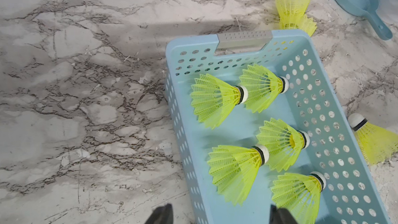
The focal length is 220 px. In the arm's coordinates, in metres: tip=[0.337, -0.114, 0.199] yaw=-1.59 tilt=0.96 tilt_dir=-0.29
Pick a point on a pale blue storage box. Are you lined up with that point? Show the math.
Pale blue storage box: at (328, 134)
Spot straight below the gripper: (160, 207)
Error right in the image ≈ 0.208 m
Error up in the image ≈ 0.083 m
Image right, in the arm's axes = (cos(yaw), sin(yaw)) = (cos(-1.59), sin(-1.59)) = (-0.019, -1.000)
Image up, in the arm's axes = (-sin(yaw), cos(yaw)) = (1.000, -0.019)
Move = error right · image right + error up · image up = 0.208 · (-0.019, -1.000) + 0.083 · (1.000, -0.019) = (0.079, -0.210) m
New position = tip + move = (0.337, -0.114) + (0.079, -0.210) = (0.416, -0.324) m
Length of the move = √(0.079² + (-0.210)²) = 0.224 m
Lined up (within 0.02 m)? 0.224 ≥ 0.02, so no
